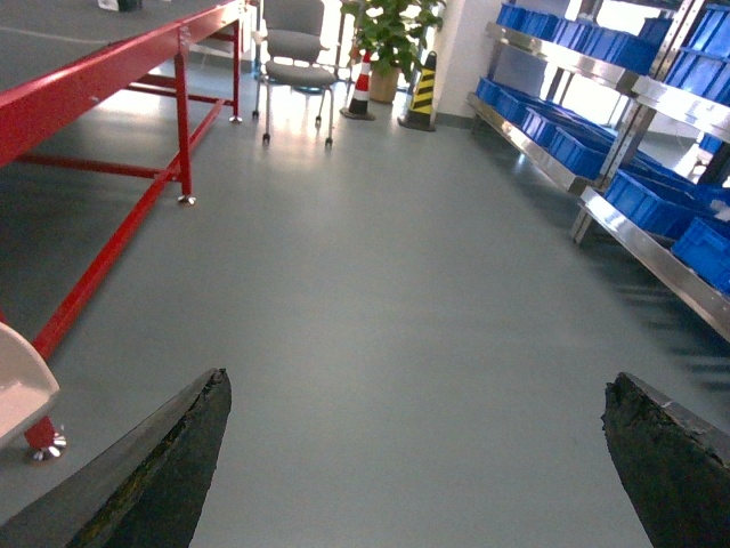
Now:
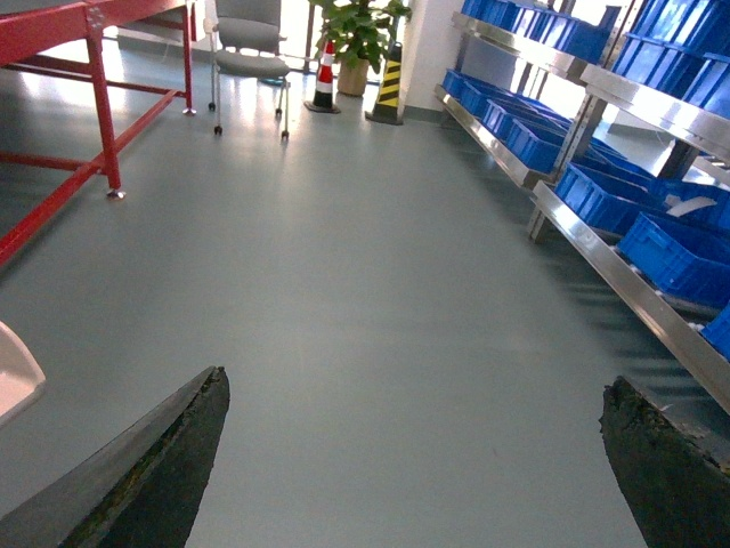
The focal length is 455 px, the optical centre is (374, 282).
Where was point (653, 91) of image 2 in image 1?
[710, 103]
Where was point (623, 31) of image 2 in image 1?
[674, 45]
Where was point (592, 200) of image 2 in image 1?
[645, 205]
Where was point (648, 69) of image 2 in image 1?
[705, 81]
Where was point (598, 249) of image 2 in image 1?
[653, 251]
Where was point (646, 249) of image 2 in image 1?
[702, 252]
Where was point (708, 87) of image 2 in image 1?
out of view
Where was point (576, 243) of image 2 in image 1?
[629, 246]
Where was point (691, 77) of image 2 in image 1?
out of view
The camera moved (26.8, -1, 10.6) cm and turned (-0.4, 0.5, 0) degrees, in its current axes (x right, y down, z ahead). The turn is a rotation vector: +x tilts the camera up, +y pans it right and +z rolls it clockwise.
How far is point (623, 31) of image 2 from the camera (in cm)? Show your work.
Same point in image 1: (674, 45)
Lens distortion: small
Without the rotation = (674, 45) rotated by (0.4, -0.5, 0) degrees = (669, 42)
Disparity in x = 669 - 623 = 46 px
Pixels from centre = 669 - 374 = 295 px
Depth = (focal length * move right - pixels from centre * move ahead) / disparity = (455 * 26.8 - 295 * 10.6) / 46 = (12194 - 3127) / 46 = 9067 / 46 = 197.1 cm
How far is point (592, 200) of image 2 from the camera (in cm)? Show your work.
Same point in image 1: (645, 205)
Lens distortion: small
Without the rotation = (645, 205) rotated by (0.4, -0.5, 0) degrees = (640, 202)
Disparity in x = 640 - 592 = 48 px
Pixels from centre = 640 - 374 = 266 px
Depth = (focal length * move right - pixels from centre * move ahead) / disparity = (455 * 26.8 - 266 * 10.6) / 48 = (12194 - 2819.6) / 48 = 9374.4 / 48 = 195.3 cm
